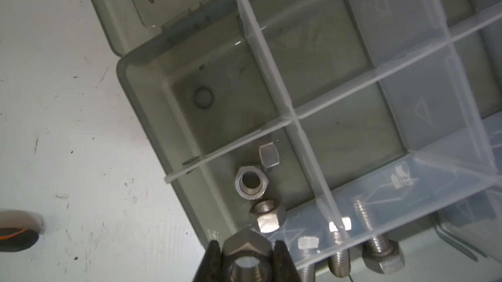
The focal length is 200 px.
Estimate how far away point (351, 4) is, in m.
0.134
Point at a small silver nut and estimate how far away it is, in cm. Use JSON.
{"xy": [267, 213], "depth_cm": 13.3}
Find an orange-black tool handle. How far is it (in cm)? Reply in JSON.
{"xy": [22, 236], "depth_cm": 15.9}
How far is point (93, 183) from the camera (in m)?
0.165
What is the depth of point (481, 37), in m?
0.133
